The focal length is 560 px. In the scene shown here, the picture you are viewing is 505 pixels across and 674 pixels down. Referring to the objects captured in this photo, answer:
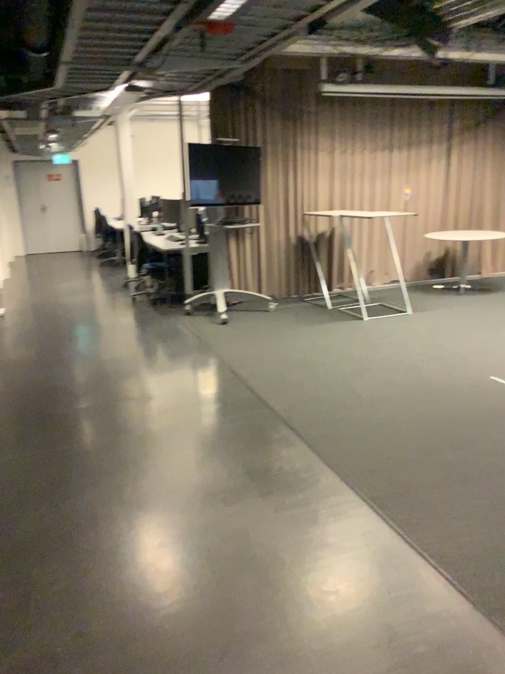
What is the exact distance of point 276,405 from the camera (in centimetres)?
388

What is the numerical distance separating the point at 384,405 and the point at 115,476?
185cm

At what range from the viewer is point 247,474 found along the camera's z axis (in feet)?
9.78

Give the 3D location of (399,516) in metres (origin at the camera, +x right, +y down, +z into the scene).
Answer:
(0.68, 0.85, 2.55)

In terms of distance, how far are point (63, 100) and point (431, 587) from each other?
3743mm

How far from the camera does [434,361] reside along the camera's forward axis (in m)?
4.62

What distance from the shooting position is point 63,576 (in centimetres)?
222

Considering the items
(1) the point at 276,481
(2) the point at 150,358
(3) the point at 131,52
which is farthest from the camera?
(2) the point at 150,358

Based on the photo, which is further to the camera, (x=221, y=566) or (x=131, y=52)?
(x=131, y=52)

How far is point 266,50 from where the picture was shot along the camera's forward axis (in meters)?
2.87

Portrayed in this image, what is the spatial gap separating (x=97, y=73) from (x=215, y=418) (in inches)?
85.6

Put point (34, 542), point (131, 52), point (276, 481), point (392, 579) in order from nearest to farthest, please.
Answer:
point (392, 579) < point (34, 542) < point (131, 52) < point (276, 481)

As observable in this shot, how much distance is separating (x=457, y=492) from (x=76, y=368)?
3.20m

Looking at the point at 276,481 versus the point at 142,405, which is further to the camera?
the point at 142,405

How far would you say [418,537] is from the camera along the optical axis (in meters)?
2.39

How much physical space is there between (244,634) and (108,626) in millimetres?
486

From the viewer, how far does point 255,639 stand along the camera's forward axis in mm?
1893

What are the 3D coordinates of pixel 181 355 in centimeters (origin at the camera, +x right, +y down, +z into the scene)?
(-62, 23, 495)

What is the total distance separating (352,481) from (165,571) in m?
1.08

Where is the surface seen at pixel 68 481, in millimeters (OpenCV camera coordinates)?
(-966, 803, 2934)

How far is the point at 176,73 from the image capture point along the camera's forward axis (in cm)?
319

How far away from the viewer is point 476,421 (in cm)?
348
